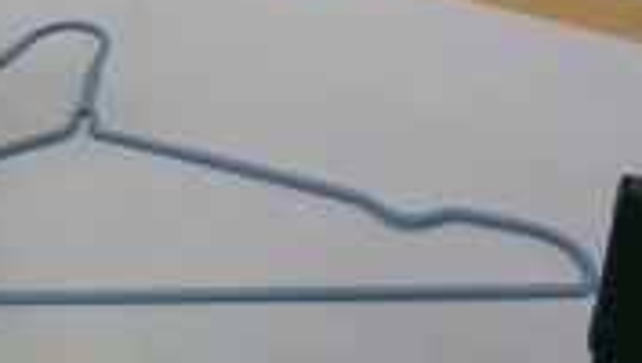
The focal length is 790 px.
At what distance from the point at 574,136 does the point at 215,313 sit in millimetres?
181

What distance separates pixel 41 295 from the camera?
28.0 cm

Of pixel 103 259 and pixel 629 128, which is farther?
pixel 629 128

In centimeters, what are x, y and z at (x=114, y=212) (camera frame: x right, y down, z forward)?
(-8.5, 1.3, 31.7)

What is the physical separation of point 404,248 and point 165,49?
17.6 cm

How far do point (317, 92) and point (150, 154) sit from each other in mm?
88

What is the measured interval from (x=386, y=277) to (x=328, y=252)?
0.024 metres

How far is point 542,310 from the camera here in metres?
0.292

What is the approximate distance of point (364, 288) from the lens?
0.965ft

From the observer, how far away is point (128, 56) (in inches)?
15.90

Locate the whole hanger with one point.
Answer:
(252, 288)

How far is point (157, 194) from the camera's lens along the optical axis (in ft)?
1.072

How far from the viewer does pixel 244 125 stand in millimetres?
364

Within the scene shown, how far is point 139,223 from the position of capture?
31.3 cm

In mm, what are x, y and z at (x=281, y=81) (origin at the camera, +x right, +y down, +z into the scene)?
(-21, -49, 389)

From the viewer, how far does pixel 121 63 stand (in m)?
0.398

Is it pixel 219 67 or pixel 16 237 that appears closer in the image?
pixel 16 237

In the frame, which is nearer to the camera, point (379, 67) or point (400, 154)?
point (400, 154)
